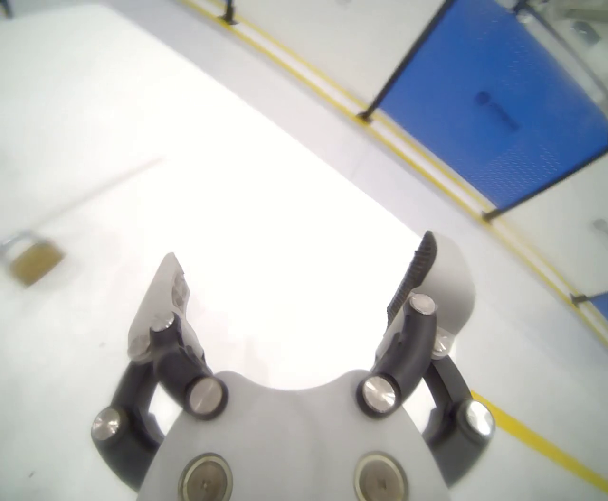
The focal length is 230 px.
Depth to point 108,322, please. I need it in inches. 8.7
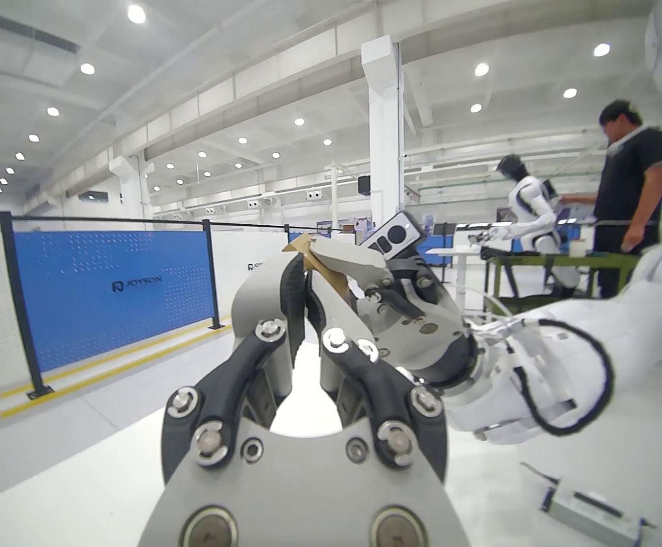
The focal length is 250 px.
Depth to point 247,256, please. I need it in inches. 118.8
